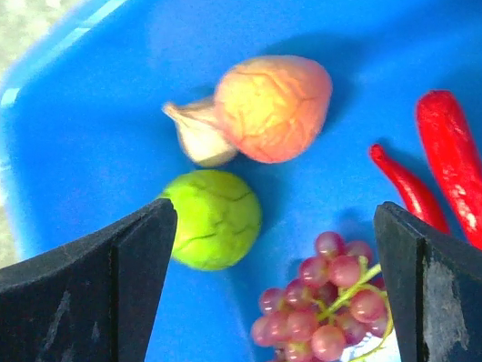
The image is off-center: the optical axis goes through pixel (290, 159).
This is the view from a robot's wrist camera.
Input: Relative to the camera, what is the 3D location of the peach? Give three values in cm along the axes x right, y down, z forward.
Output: (-0.9, -3.7, 21.1)
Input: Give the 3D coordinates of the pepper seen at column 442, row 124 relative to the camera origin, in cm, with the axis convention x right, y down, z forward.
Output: (7.8, -1.8, 20.2)
